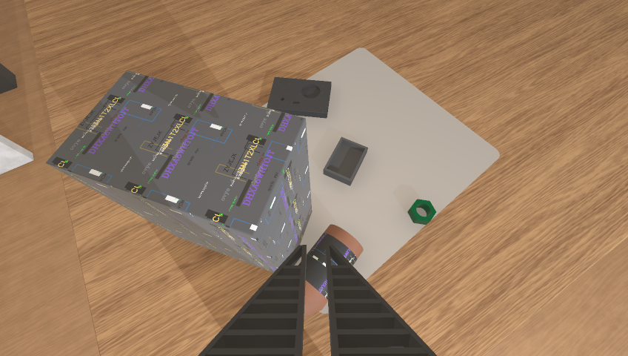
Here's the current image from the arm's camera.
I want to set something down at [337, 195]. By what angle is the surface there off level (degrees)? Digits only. 0
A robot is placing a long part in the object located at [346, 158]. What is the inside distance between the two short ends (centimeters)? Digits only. 6.1
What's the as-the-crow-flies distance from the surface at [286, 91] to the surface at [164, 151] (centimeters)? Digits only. 33.9
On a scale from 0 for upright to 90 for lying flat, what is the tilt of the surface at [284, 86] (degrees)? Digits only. 90
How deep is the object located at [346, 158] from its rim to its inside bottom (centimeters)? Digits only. 1.3
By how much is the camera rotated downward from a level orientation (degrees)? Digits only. 64
